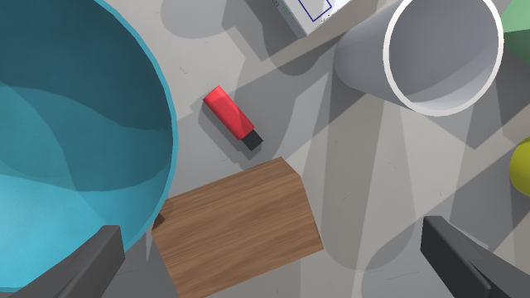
Question: In the image from the wrist camera, what shift lines the gripper up on the cup located at (424, 54)?
Answer: To face the cup located at (424, 54) head-on, the hand should translate 10.3 cm right and 5.0 cm up.

Question: In the image from the wrist camera, what shift lines the gripper up on the plug?
Answer: To face the plug head-on, the hand should translate 2.5 cm left and 0.6 cm up.

Question: In the image from the wrist camera, what shift lines the gripper up on pixel (525, 27)?
Answer: To face pixel (525, 27) head-on, the hand should translate 18.2 cm right and 6.7 cm up.

Question: In the image from the wrist camera, what shift lines the gripper up on pixel (425, 23)?
Answer: To face pixel (425, 23) head-on, the hand should translate 9.8 cm right and 6.9 cm up.

Question: Would the hand remain short of the cup located at (424, 54) following a 30 cm forward move along its axis? Yes or no?
Answer: no

Question: Is the block located at (235, 228) less than 20 cm away from the gripper tips or not? Yes or no?
Answer: yes

